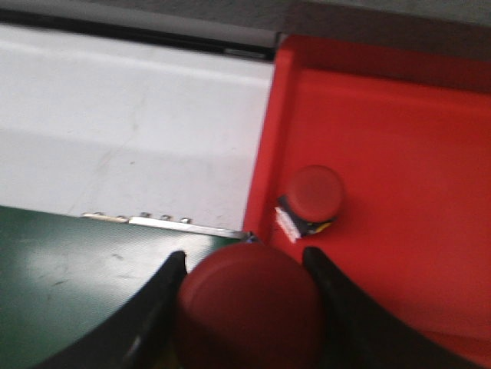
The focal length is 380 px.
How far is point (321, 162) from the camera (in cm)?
32.9
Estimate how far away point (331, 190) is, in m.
0.244
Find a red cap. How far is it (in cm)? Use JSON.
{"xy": [316, 188], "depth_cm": 24.4}
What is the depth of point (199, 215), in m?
0.319
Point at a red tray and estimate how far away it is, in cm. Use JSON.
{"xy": [406, 144], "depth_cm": 33.3}
